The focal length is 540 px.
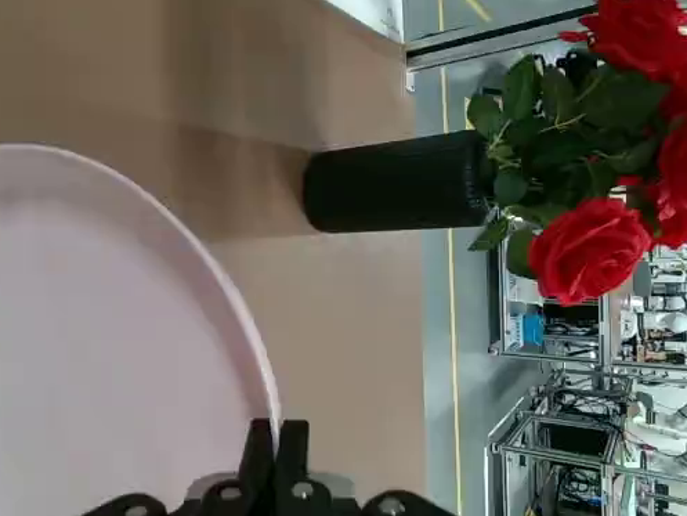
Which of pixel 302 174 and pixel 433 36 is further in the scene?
pixel 433 36

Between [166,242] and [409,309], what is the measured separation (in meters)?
0.690

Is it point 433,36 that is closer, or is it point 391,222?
point 391,222

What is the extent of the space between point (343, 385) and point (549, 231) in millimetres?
332

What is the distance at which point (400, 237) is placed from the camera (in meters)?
0.800

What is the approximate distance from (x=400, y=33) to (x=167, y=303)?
2.495 ft

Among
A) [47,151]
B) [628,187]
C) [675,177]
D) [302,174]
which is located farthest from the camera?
[302,174]

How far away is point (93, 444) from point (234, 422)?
5.6 centimetres

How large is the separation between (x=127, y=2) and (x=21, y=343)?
319mm

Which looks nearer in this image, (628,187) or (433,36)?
(628,187)

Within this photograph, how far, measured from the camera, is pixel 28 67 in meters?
0.333

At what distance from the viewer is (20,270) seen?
6.90 inches

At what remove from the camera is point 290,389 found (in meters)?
0.569

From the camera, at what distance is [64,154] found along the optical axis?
151 millimetres

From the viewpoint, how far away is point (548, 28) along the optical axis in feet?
2.268

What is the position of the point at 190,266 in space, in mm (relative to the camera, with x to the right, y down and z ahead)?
(-46, 2, 156)

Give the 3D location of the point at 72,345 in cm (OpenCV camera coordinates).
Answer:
(-9.2, 3.0, 17.6)

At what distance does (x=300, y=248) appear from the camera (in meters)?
0.587

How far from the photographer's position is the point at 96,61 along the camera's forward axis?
37.5 centimetres

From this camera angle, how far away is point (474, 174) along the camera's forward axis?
0.499 metres

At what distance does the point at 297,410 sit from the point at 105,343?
1.404 feet

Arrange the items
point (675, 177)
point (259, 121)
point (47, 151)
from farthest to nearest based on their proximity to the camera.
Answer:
point (259, 121) → point (675, 177) → point (47, 151)

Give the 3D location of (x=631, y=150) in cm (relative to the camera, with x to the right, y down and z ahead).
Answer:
(24.1, -9.1, 46.1)
